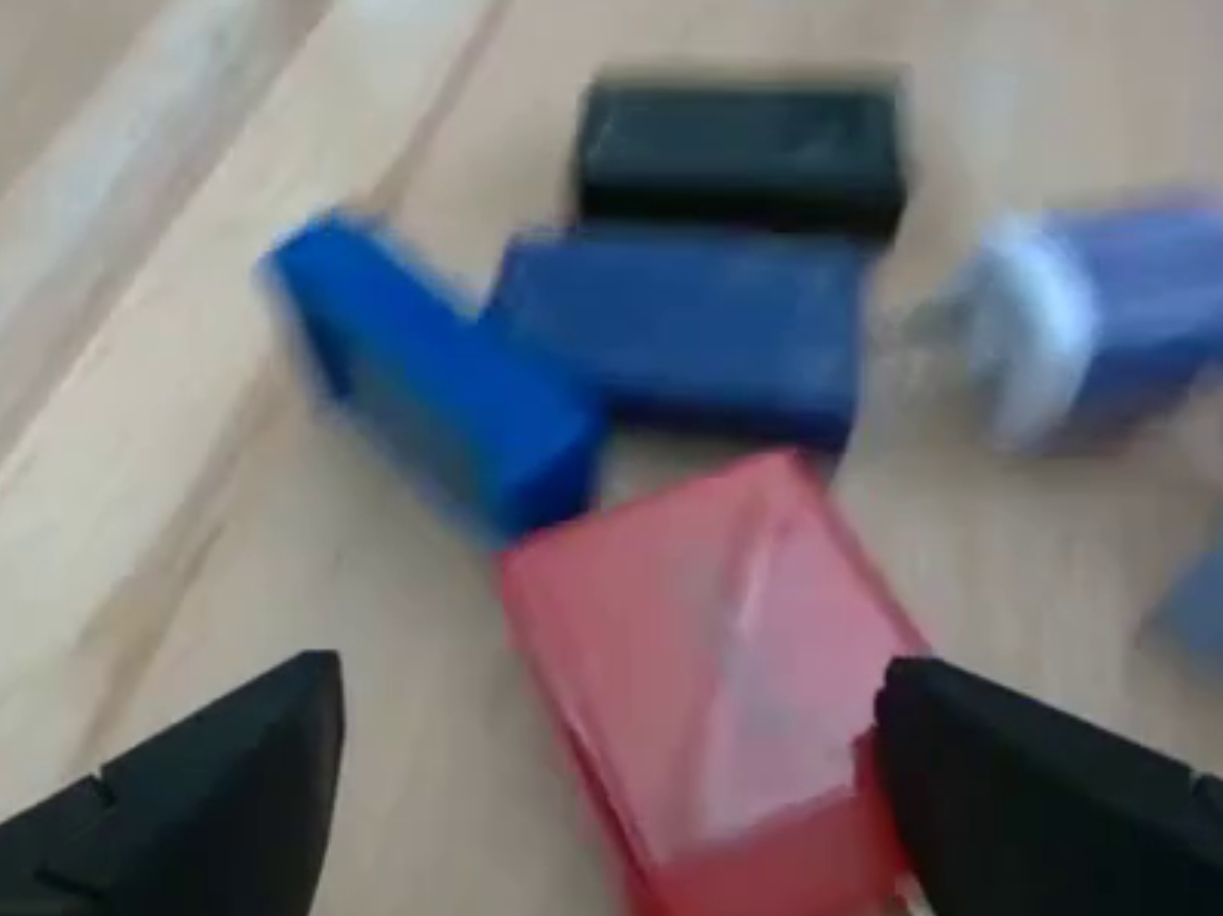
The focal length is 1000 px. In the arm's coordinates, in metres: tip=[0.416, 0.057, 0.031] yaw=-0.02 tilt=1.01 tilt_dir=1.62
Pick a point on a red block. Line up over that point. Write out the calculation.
Red block: pixel (724, 700)
Spot straight below the gripper: (607, 718)
Error right in the image ≈ 0.014 m
Error up in the image ≈ 0.001 m
Image right, in the arm's axes = (cos(yaw), sin(yaw)) = (cos(-0.02), sin(-0.02)) = (1.000, -0.020)
Image up, in the arm's axes = (-sin(yaw), cos(yaw)) = (0.020, 1.000)
Move = error right × image right + error up × image up = 0.014 × (1.000, -0.020) + 0.001 × (0.020, 1.000) = (0.014, 0.001) m
New position = tip + move = (0.416, 0.057) + (0.014, 0.001) = (0.430, 0.058) m
Length of the move = √(0.014² + 0.001²) = 0.014 m
Lined up before the move (within 0.02 m)? 0.014 < 0.02, so yes
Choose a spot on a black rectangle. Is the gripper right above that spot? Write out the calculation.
Black rectangle: pixel (740, 148)
Spot straight below the gripper: (607, 718)
Error right in the image ≈ 0.031 m
Error up in the image ≈ 0.112 m
Image right, in the arm's axes = (cos(yaw), sin(yaw)) = (cos(-0.02), sin(-0.02)) = (1.000, -0.020)
Image up, in the arm's axes = (-sin(yaw), cos(yaw)) = (0.020, 1.000)
Move = error right × image right + error up × image up = 0.031 × (1.000, -0.020) + 0.112 × (0.020, 1.000) = (0.033, 0.111) m
New position = tip + move = (0.416, 0.057) + (0.033, 0.111) = (0.449, 0.168) m
Length of the move = √(0.033² + 0.111²) = 0.116 m
Lined up (within 0.02 m)? 0.116 ≥ 0.02, so no
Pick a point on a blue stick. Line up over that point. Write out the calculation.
Blue stick: pixel (430, 372)
Spot straight below the gripper: (607, 718)
Error right in the image ≈ -0.021 m
Error up in the image ≈ 0.048 m
Image right, in the arm's axes = (cos(yaw), sin(yaw)) = (cos(-0.02), sin(-0.02)) = (1.000, -0.020)
Image up, in the arm's axes = (-sin(yaw), cos(yaw)) = (0.020, 1.000)
Move = error right × image right + error up × image up = -0.021 × (1.000, -0.020) + 0.048 × (0.020, 1.000) = (-0.020, 0.048) m
New position = tip + move = (0.416, 0.057) + (-0.020, 0.048) = (0.396, 0.105) m
Length of the move = √((-0.020)² + 0.048²) = 0.052 m
Lined up before the move (within 0.02 m)? 0.052 ≥ 0.02, so no
